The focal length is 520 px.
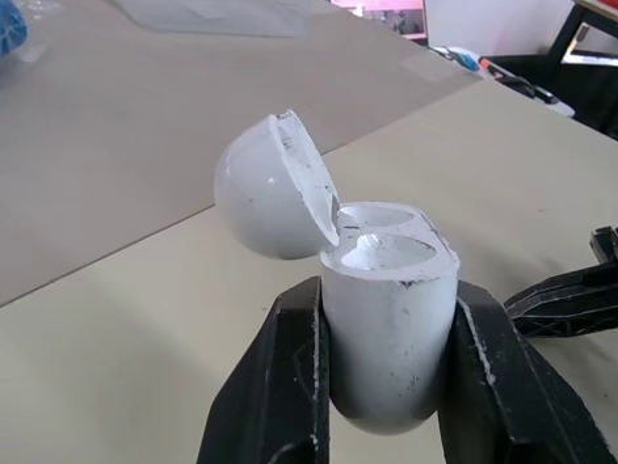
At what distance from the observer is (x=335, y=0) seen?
0.967 m

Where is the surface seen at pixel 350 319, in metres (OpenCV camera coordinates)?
(0.006, 0.012, 0.072)

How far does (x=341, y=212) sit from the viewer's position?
0.296 ft

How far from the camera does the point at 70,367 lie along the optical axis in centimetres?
19.1

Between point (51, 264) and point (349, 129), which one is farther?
point (349, 129)

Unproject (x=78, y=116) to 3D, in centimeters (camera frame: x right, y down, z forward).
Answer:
(-14.2, -7.1, 32.8)

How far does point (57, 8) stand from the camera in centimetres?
44.8

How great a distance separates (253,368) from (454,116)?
19.10 inches

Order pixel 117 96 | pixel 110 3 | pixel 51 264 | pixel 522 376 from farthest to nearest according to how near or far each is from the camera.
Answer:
pixel 110 3, pixel 117 96, pixel 51 264, pixel 522 376

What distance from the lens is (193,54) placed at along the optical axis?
1.487 feet

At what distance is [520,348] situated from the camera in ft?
0.224

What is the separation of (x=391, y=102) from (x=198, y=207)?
0.875 feet

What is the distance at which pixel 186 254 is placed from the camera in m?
0.254

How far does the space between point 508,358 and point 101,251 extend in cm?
21.4

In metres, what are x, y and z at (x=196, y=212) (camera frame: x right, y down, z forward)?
(-0.060, -0.010, 0.282)

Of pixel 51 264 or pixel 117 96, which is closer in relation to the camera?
pixel 51 264

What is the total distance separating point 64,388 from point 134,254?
0.076 metres

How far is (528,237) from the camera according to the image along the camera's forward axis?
35.5 cm

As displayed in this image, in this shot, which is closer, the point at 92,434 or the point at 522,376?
the point at 522,376

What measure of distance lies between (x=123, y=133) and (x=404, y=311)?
0.296m

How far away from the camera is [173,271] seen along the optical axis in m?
0.242

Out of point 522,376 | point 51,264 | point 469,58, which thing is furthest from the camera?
point 469,58

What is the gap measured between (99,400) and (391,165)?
26.9 centimetres
